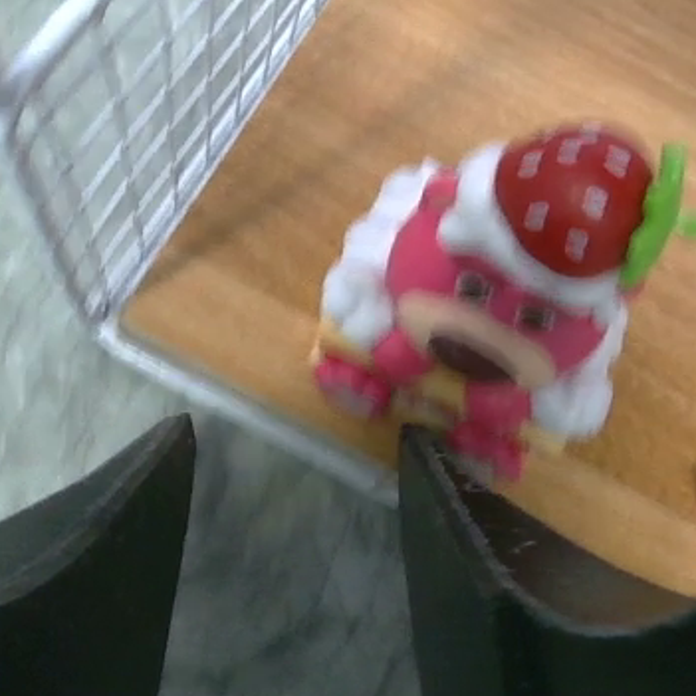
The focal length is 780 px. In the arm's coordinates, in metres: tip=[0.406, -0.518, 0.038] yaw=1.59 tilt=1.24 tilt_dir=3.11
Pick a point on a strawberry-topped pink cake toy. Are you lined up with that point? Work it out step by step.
Strawberry-topped pink cake toy: pixel (478, 292)
Where the gripper would land if it went straight down: (287, 453)
Gap right in the picture ≈ 0.022 m
Gap up in the picture ≈ 0.011 m
Picture right, in the arm's axes = (cos(yaw), sin(yaw)) = (cos(1.59), sin(1.59)) = (-0.019, 1.000)
Picture up, in the arm's axes = (-sin(yaw), cos(yaw)) = (-1.000, -0.019)
Move = gap right · picture right + gap up · picture up = 0.022 · (-0.019, 1.000) + 0.011 · (-1.000, -0.019) = (-0.011, 0.022) m
New position = tip + move = (0.406, -0.518) + (-0.011, 0.022) = (0.395, -0.496) m
Length of the move = √((-0.011)² + 0.022²) = 0.025 m
Lined up (within 0.02 m)? 0.025 ≥ 0.02, so no
